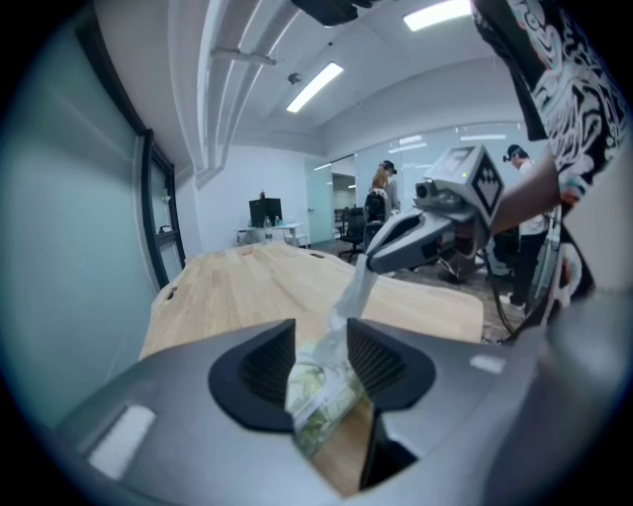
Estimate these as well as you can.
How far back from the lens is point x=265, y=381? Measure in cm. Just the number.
6.0
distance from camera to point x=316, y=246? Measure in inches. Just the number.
160.6
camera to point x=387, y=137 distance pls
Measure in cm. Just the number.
264.0
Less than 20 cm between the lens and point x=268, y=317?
No.
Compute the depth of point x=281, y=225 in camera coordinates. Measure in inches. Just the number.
101.7
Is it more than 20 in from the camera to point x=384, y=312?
No.
